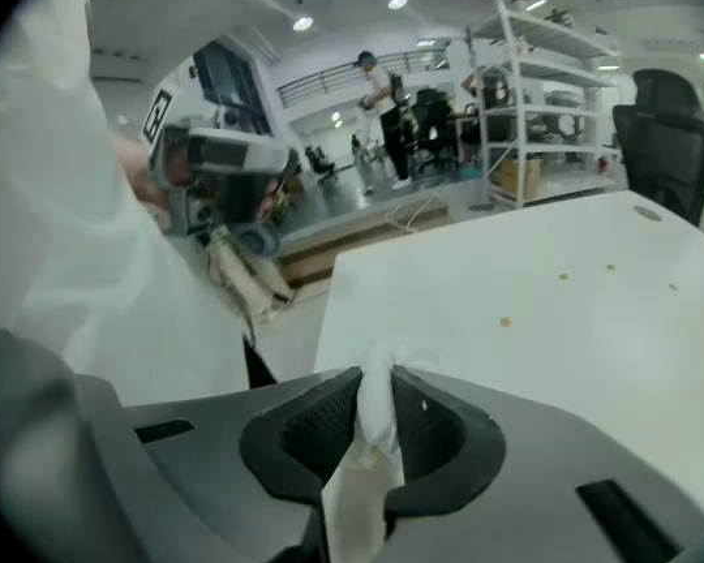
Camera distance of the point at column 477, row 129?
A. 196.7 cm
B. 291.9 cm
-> A
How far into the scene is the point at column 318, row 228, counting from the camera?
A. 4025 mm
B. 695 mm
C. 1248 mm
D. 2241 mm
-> D
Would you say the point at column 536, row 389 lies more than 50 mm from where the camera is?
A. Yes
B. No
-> A
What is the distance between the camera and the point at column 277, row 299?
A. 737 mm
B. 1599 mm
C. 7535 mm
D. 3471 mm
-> B
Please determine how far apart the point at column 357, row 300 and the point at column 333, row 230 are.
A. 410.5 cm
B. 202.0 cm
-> B
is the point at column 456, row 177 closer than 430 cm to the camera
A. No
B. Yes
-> B
